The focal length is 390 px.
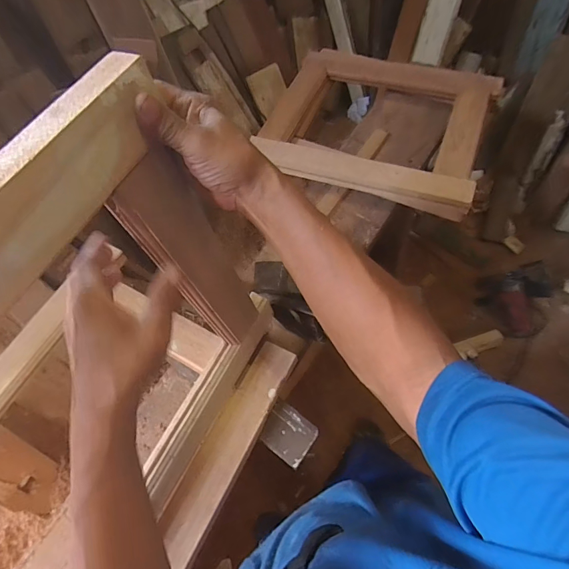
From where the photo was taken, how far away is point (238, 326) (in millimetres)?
586

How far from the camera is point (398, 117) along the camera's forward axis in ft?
3.132

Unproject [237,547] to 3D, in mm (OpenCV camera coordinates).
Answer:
(-141, 790, 1167)

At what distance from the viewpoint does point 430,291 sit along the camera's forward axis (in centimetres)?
150.7

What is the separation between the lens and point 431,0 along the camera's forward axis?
46.78 inches

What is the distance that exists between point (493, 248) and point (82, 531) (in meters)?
1.590

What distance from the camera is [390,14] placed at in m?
1.445

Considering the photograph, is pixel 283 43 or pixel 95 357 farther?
pixel 283 43

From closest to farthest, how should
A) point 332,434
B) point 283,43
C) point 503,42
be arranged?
point 332,434 < point 503,42 < point 283,43

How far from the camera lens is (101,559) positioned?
0.920 feet

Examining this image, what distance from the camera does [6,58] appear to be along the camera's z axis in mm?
1056

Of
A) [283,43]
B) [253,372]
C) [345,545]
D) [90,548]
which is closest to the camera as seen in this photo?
[90,548]

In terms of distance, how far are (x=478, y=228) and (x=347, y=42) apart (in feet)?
3.097

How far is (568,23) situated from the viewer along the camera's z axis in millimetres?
1231

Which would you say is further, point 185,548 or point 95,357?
point 185,548

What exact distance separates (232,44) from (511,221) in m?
1.297

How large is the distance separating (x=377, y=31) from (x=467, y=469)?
173.2cm

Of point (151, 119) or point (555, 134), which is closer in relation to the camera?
point (151, 119)

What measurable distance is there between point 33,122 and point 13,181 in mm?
55

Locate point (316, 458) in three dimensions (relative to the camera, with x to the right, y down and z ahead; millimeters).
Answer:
(104, 559, 1250)

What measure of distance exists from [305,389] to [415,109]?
876mm

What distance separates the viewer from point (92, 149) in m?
0.287

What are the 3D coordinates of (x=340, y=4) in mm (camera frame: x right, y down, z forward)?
(220, -1104, 1534)
